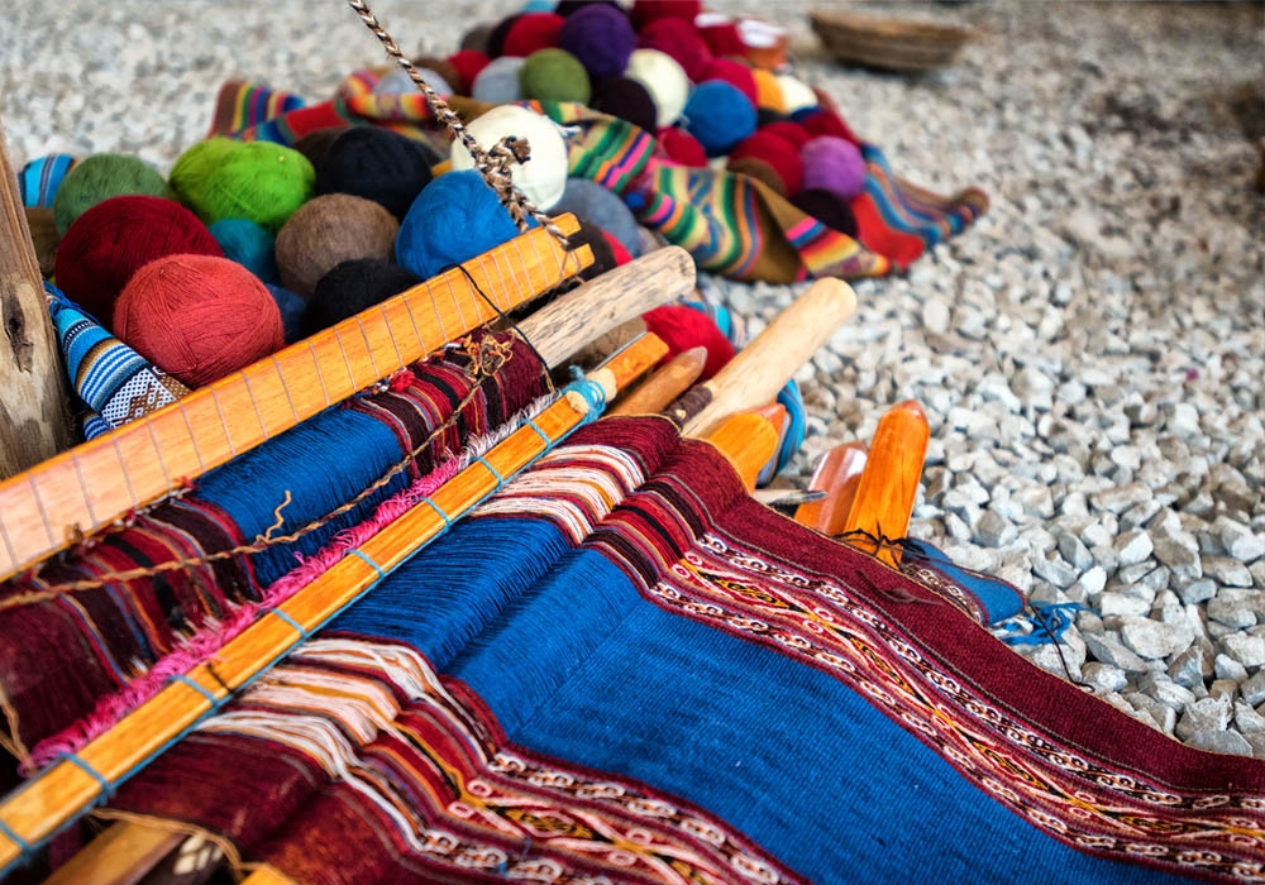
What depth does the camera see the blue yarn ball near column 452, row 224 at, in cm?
About 90.7 centimetres
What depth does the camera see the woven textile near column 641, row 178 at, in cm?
About 118.1 centimetres
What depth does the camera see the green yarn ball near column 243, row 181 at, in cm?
About 98.6 centimetres
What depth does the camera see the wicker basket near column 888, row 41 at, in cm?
About 188.5 centimetres
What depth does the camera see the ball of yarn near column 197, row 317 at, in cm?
About 76.2 centimetres
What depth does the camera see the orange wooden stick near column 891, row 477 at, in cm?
About 87.9 centimetres
